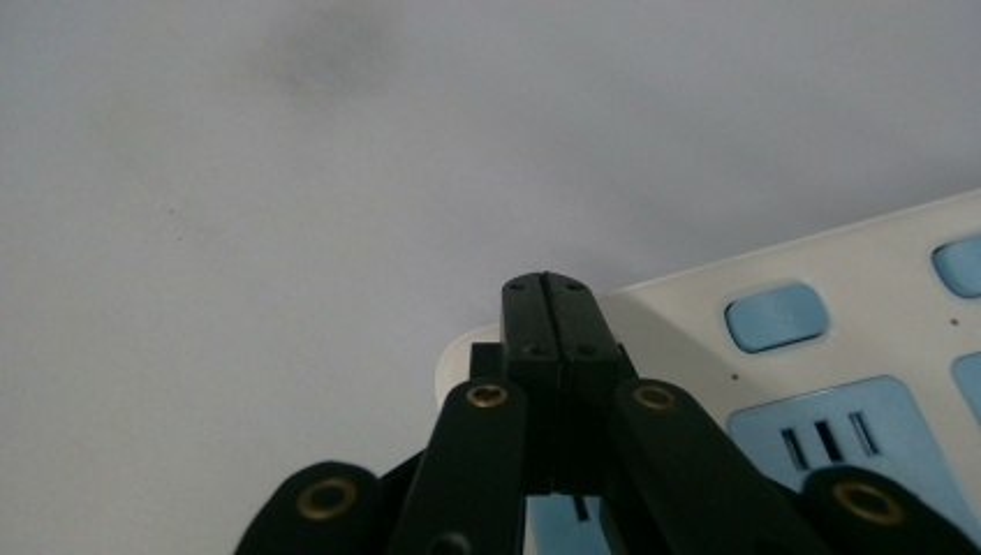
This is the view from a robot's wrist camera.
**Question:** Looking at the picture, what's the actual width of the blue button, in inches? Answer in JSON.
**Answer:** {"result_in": 0.5}

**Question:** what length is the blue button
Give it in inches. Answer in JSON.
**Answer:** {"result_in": 0.7}

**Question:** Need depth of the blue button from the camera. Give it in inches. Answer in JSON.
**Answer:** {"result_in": 4.1}

